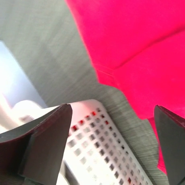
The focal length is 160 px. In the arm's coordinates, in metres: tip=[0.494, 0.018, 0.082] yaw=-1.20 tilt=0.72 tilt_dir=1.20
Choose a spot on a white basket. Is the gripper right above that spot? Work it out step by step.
White basket: at (104, 152)
Where the gripper would land: (134, 90)
Offset right in the image ≈ -0.016 m
Offset up in the image ≈ -0.068 m
Image right, in the arm's axes = (cos(yaw), sin(yaw)) = (cos(-1.20), sin(-1.20)) = (0.362, -0.932)
Image up, in the arm's axes = (-sin(yaw), cos(yaw)) = (0.932, 0.362)
Move = offset right * image right + offset up * image up = -0.016 * (0.362, -0.932) + (-0.068) * (0.932, 0.362) = (-0.069, -0.010) m
New position = tip + move = (0.494, 0.018) + (-0.069, -0.010) = (0.425, 0.008) m
Length of the move = sqrt((-0.069)^2 + (-0.010)^2) = 0.070 m
Lined up (within 0.02 m)? 0.070 >= 0.02, so no
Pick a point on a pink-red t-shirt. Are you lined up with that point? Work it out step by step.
Pink-red t-shirt: at (169, 52)
Where the gripper would land: (134, 90)
Offset right in the image ≈ 0.031 m
Offset up in the image ≈ 0.046 m
Image right, in the arm's axes = (cos(yaw), sin(yaw)) = (cos(-1.20), sin(-1.20)) = (0.362, -0.932)
Image up, in the arm's axes = (-sin(yaw), cos(yaw)) = (0.932, 0.362)
Move = offset right * image right + offset up * image up = 0.031 * (0.362, -0.932) + 0.046 * (0.932, 0.362) = (0.054, -0.012) m
New position = tip + move = (0.494, 0.018) + (0.054, -0.012) = (0.548, 0.006) m
Length of the move = sqrt(0.054^2 + (-0.012)^2) = 0.055 m
Lined up (within 0.02 m)? 0.055 >= 0.02, so no
